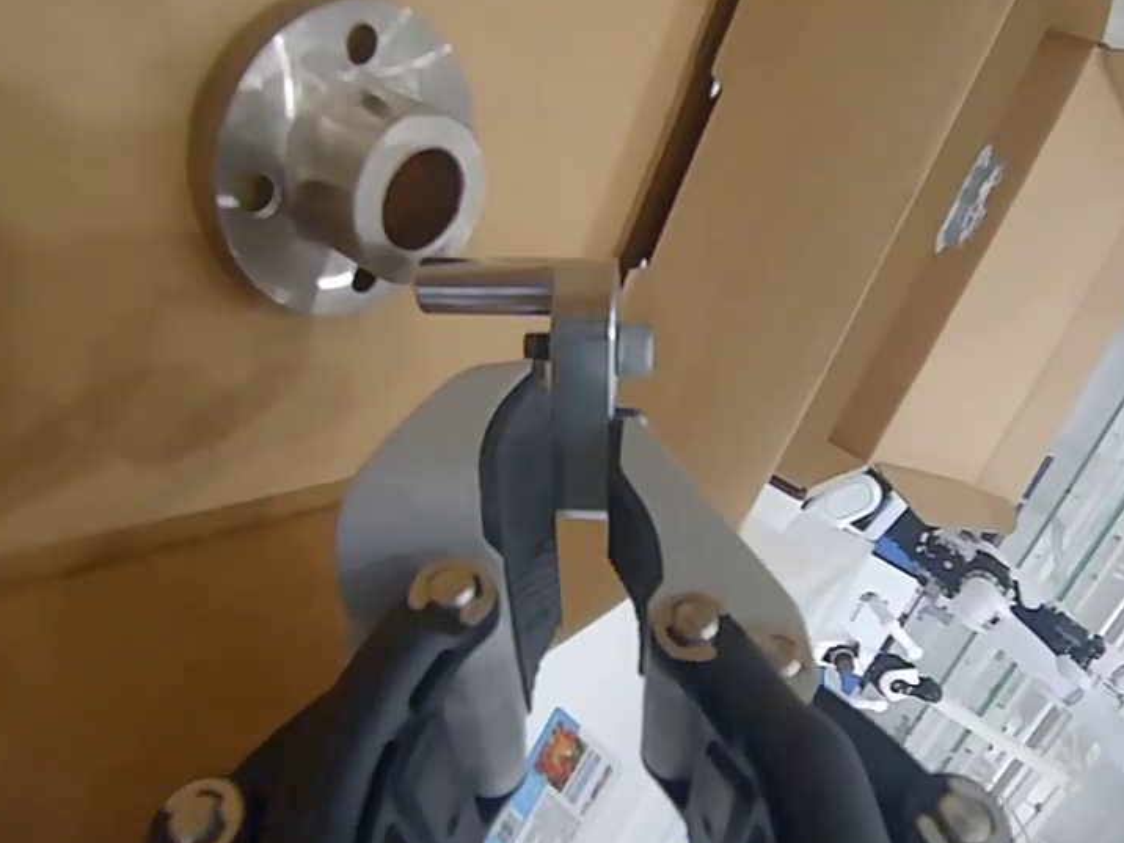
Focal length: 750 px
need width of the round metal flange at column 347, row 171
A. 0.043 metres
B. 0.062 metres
A.
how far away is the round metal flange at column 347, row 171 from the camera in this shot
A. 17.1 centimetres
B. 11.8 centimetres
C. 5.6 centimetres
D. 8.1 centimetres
B.
